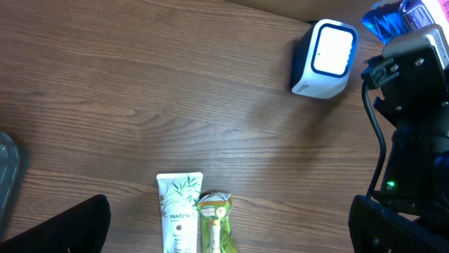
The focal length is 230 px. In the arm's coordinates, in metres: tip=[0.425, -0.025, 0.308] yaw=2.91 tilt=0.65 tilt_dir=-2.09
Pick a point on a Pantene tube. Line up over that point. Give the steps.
Pantene tube: pixel (179, 185)
Spot straight below the gripper: (187, 174)
Offset right in the picture ≈ -0.013 m
Offset up in the picture ≈ -0.018 m
Picture right, in the arm's axes = (cos(yaw), sin(yaw)) = (cos(2.91), sin(2.91)) = (-0.973, 0.230)
Picture up, in the arm's axes = (-sin(yaw), cos(yaw)) = (-0.230, -0.973)
Move = offset right × picture right + offset up × picture up = -0.013 × (-0.973, 0.230) + (-0.018) × (-0.230, -0.973) = (0.017, 0.015) m
New position = tip + move = (0.425, -0.025) + (0.017, 0.015) = (0.442, -0.010) m
Distance to move = √(0.017² + 0.015²) = 0.023 m
Lined up already (within 0.02 m)? 0.023 ≥ 0.02, so no
